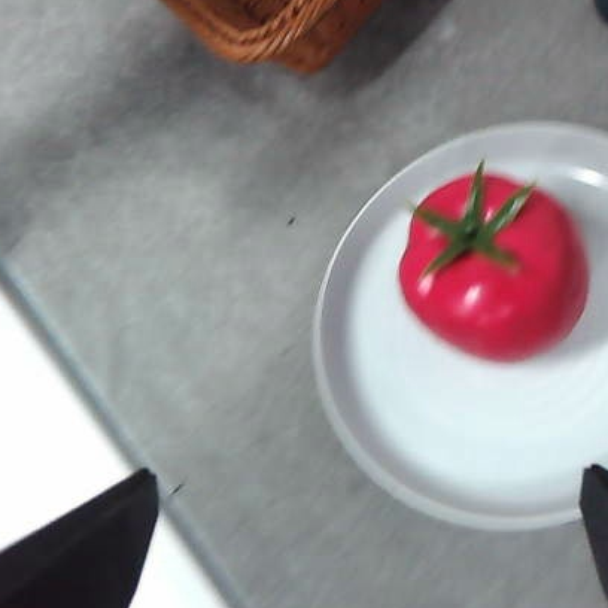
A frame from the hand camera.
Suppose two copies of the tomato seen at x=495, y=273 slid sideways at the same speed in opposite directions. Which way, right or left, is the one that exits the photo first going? right
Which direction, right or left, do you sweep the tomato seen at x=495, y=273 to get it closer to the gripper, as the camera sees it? left
